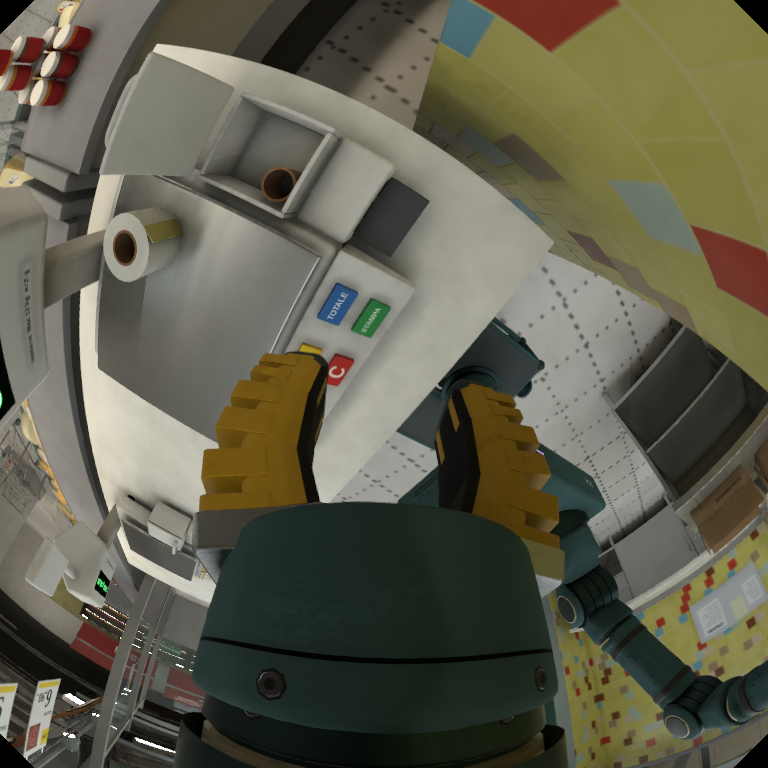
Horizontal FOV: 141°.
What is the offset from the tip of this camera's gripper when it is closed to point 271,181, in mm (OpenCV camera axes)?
(-127, -240, 167)

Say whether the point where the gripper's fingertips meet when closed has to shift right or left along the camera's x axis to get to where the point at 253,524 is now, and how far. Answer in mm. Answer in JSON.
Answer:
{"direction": "left", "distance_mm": 23}

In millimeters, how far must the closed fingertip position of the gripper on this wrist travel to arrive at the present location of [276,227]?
285

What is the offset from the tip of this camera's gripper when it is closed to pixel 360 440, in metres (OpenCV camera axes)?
(-0.043, 0.092, 0.449)

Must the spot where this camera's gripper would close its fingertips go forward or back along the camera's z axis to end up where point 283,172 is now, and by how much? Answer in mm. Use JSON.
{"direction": "forward", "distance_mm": 169}

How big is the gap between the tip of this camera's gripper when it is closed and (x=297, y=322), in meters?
0.288

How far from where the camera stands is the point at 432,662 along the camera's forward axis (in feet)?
0.081

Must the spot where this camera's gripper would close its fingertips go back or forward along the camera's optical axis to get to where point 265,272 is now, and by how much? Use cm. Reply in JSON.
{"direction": "forward", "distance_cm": 18.5}

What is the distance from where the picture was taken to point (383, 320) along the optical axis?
0.397 meters

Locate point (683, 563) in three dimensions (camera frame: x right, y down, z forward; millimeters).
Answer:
(2759, 1654, 1575)

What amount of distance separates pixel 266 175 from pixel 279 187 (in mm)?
53

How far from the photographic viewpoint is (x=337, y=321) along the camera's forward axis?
368 millimetres

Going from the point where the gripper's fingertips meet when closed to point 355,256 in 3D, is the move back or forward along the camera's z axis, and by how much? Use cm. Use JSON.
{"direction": "forward", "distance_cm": 21.1}

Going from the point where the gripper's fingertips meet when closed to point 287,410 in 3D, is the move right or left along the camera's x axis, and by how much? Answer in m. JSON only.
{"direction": "left", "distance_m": 0.027}

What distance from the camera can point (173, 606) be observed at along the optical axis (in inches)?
173.44

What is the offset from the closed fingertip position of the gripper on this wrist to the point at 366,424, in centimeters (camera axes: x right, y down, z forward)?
(-3.1, 5.9, 42.7)

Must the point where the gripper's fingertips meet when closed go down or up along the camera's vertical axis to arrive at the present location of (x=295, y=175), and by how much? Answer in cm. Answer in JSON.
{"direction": "up", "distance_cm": 23.1}

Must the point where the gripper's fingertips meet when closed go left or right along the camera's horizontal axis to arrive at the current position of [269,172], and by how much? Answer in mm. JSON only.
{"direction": "left", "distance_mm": 121}

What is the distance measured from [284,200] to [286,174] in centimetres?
6.2

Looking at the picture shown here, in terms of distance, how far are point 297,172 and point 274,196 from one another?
38 mm
